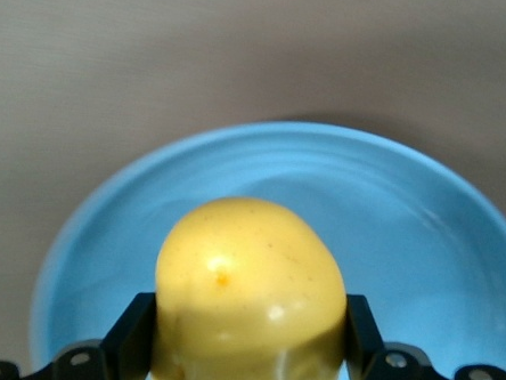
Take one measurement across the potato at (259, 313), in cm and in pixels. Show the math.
Actual size ≈ 5.8 cm
Edge pixels: (158, 309), (343, 317)
Size in pixels = √((343 − 158)² + (317 − 309)²) = 185 px
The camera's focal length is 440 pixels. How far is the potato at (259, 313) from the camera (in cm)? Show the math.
Distance from the camera = focal length × actual size ÷ size in pixels = 440 × 5.8 ÷ 185 = 13.8 cm
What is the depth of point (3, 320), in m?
0.20
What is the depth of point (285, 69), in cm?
16.3
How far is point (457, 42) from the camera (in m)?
0.16
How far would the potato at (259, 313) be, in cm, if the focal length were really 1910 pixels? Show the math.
Distance from the camera = focal length × actual size ÷ size in pixels = 1910 × 5.8 ÷ 185 = 59.9 cm
